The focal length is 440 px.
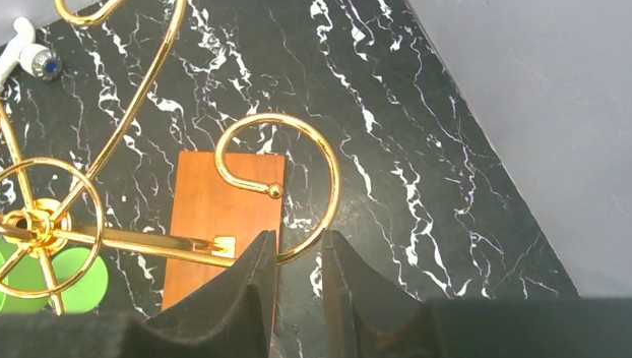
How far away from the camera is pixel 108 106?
52.9cm

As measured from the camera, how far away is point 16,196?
19.99 inches

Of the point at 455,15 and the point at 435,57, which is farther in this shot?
the point at 435,57

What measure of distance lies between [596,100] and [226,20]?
416mm

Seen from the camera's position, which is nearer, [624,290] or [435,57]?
[624,290]

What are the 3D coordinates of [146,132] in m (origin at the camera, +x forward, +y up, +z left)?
(0.521, 0.055, 0.203)

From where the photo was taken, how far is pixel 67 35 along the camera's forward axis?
0.551 m

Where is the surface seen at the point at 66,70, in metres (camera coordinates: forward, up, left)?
(0.540, 0.135, 0.312)

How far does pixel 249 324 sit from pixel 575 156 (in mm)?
372

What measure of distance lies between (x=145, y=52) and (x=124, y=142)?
11.8 centimetres

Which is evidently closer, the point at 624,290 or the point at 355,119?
the point at 624,290

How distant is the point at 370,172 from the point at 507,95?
0.536ft

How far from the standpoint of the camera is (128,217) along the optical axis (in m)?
0.501

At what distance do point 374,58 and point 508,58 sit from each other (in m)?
0.179

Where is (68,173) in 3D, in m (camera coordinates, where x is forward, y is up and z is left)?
(0.512, 0.007, 0.294)

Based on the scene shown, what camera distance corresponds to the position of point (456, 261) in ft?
1.586

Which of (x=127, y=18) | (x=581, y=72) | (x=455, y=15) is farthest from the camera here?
(x=127, y=18)

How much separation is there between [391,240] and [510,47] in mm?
227

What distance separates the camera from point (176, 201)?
19.08 inches

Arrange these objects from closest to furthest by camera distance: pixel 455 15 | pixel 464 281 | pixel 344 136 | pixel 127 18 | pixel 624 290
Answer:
pixel 624 290 < pixel 455 15 < pixel 464 281 < pixel 344 136 < pixel 127 18

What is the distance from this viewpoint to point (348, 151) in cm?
51.2

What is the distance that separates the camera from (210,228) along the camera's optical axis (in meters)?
0.475

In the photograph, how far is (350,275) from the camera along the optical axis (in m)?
0.100
